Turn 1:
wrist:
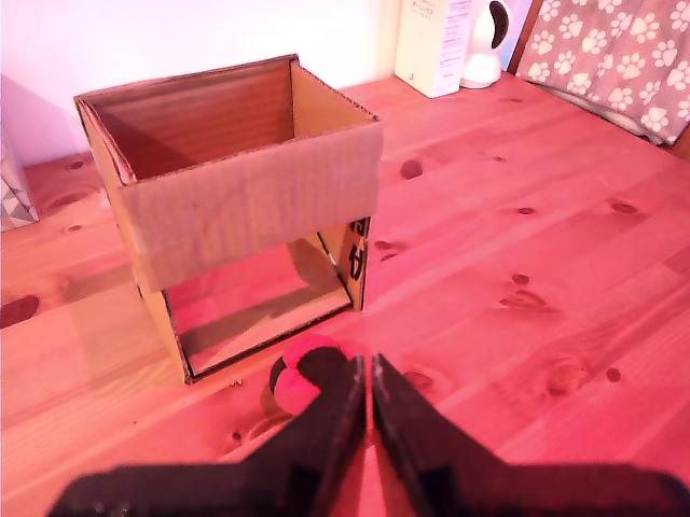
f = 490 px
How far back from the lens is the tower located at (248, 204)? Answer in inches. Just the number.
10.8
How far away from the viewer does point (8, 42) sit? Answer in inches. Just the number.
18.0
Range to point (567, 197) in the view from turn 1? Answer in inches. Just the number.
20.9
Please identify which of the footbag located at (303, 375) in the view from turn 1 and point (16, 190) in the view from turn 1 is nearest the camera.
footbag located at (303, 375) in the view from turn 1
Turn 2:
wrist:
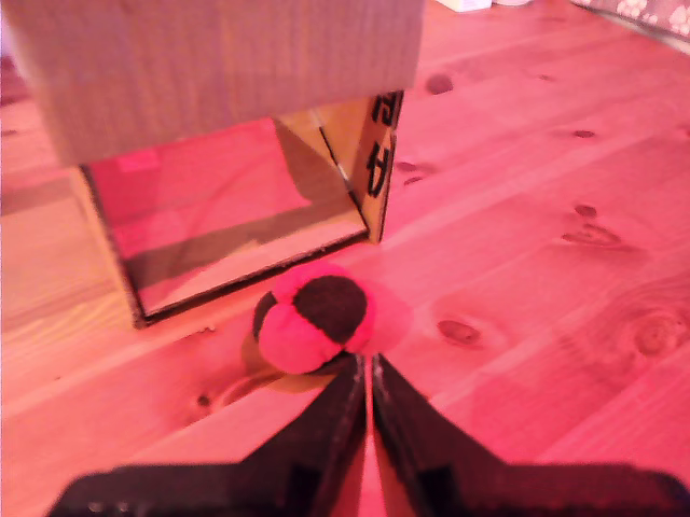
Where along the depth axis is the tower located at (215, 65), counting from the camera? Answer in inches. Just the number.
6.9
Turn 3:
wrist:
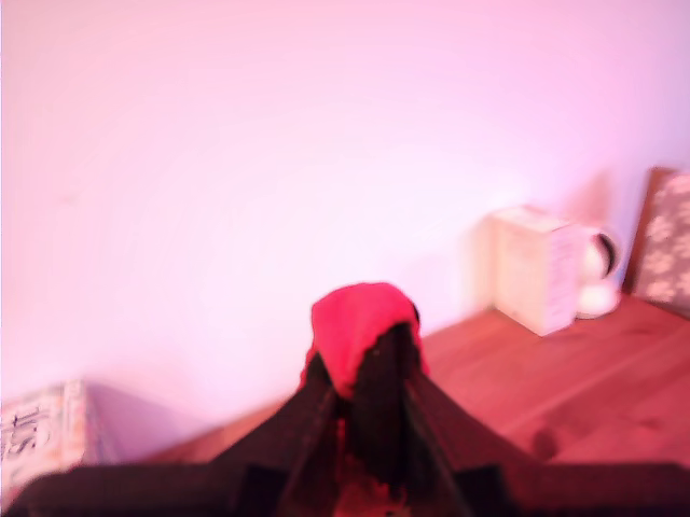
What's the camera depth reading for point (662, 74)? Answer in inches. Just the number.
25.6
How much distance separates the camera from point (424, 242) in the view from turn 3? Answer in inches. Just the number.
23.1
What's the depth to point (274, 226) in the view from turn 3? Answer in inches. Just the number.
19.3
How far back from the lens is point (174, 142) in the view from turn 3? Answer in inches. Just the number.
16.5
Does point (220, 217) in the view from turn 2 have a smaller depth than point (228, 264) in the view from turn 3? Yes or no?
Yes
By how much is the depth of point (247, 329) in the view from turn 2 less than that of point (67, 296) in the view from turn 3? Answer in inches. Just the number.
7.0
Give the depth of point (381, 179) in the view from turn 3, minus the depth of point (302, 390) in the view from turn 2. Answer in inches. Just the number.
11.5
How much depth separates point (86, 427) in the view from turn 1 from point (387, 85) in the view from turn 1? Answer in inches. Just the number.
15.3
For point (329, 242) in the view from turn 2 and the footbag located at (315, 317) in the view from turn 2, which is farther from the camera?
point (329, 242) in the view from turn 2
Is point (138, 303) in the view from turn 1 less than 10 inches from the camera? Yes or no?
No
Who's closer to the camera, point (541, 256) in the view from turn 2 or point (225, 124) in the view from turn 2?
point (225, 124) in the view from turn 2
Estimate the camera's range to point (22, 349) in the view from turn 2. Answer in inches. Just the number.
9.3
